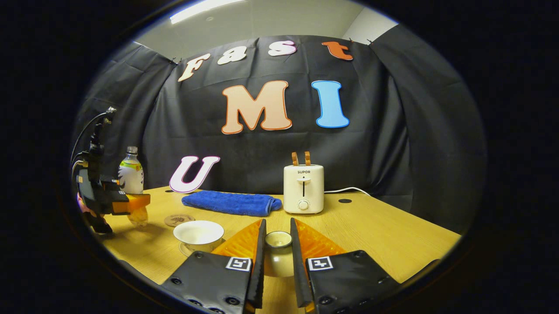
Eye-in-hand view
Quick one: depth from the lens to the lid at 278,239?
I'd estimate 4.4 inches.
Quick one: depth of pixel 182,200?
I'd estimate 17.0 inches.
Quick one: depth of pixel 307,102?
I'd estimate 26.0 inches.
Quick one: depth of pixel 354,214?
I'd estimate 14.2 inches.
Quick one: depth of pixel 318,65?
I'd estimate 25.4 inches.
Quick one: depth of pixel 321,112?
I'd estimate 25.4 inches.
